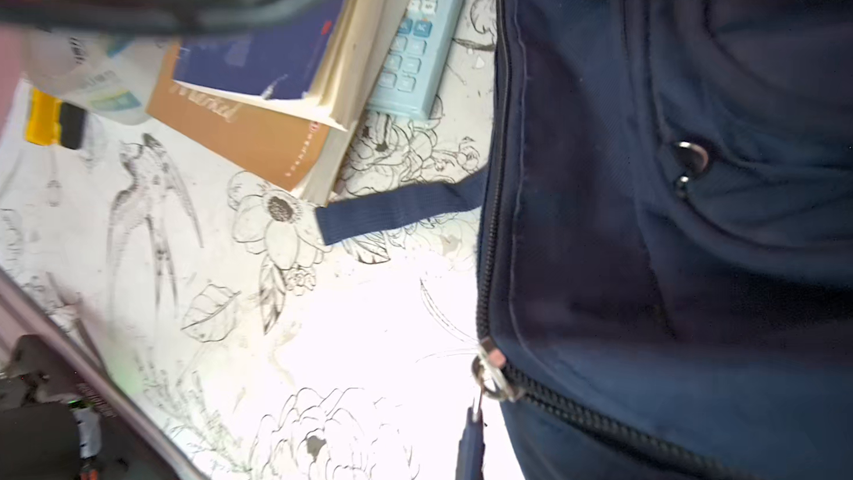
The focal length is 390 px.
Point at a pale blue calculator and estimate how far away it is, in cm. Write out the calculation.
Pixel: (406, 89)
Endpoints: (402, 21), (452, 37)
Size in pixels = sqrt((452 - 402)^2 + (37 - 21)^2) = 52 px
True size ≈ 3.1 cm
Distance = focal length * true size / size in pixels = 390 * 3.1 / 52 = 23.2 cm
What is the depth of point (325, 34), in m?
0.200
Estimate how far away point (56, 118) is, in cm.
32.8
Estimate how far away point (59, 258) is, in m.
0.343
